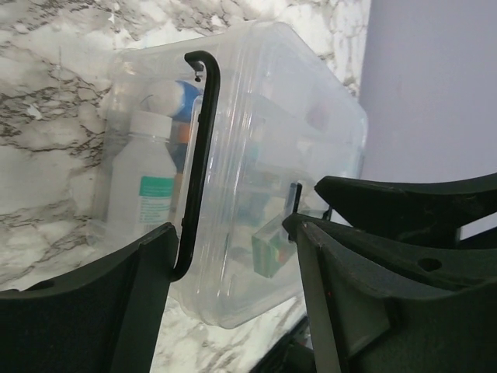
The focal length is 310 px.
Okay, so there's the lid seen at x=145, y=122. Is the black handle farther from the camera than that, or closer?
Closer
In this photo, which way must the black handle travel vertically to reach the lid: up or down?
Down
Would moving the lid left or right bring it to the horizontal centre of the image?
Right
